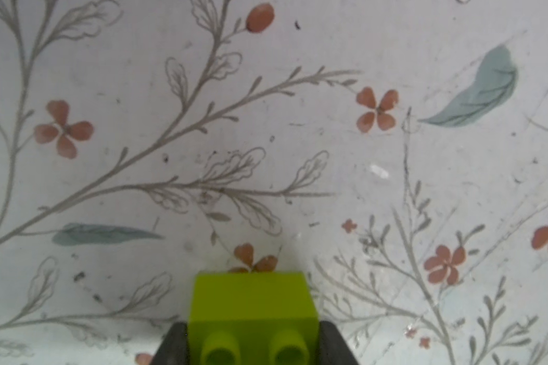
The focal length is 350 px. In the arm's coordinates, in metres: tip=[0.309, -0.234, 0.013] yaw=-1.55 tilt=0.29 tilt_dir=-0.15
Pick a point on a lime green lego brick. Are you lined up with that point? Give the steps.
Lime green lego brick: pixel (251, 299)
Going straight down, the gripper lands at: (257, 338)
Offset right in the image ~ -0.002 m
Offset up in the image ~ 0.015 m
Image right, in the arm's axes = (cos(yaw), sin(yaw)) = (cos(-1.55), sin(-1.55)) = (0.021, -1.000)
Image up, in the arm's axes = (-sin(yaw), cos(yaw)) = (1.000, 0.021)
Move = offset right * image right + offset up * image up = -0.002 * (0.021, -1.000) + 0.015 * (1.000, 0.021) = (0.015, 0.002) m
Target = tip + move = (0.309, -0.234) + (0.015, 0.002) = (0.324, -0.232) m
Length of the move = sqrt(0.015**2 + 0.002**2) = 0.015 m
Lined up (within 0.02 m)? 0.015 < 0.02, so yes
